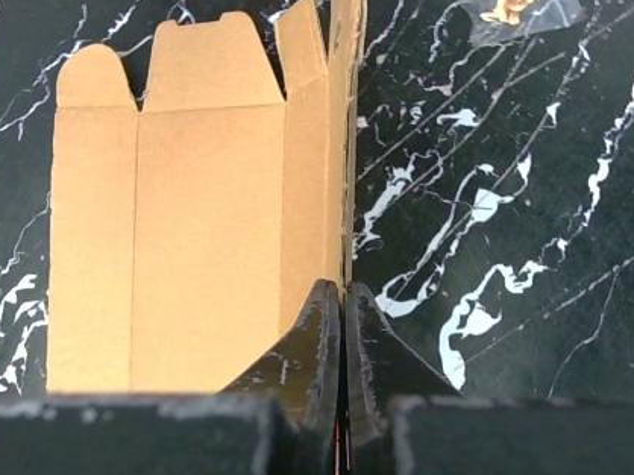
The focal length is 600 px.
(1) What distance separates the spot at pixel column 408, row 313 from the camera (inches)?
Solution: It's 12.6 inches away.
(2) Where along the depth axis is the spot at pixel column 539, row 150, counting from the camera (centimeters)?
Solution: The depth is 31.0 centimeters.
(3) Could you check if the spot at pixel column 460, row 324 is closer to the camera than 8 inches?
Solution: no
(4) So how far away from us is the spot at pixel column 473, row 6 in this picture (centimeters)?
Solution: It's 31.1 centimeters away.
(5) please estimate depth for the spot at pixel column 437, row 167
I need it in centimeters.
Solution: About 31.7 centimeters from the camera.
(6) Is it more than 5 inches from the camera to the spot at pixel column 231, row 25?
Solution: yes
